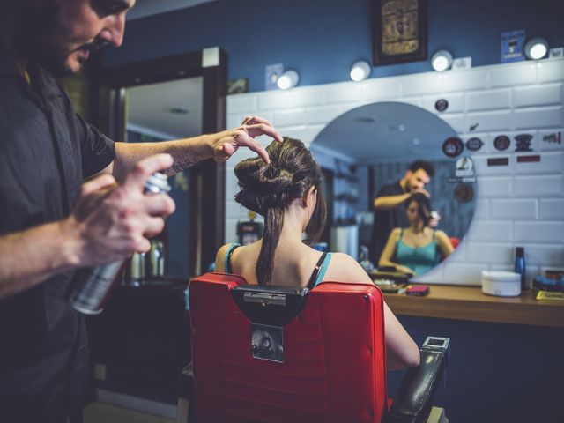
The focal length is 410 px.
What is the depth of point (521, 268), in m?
2.203
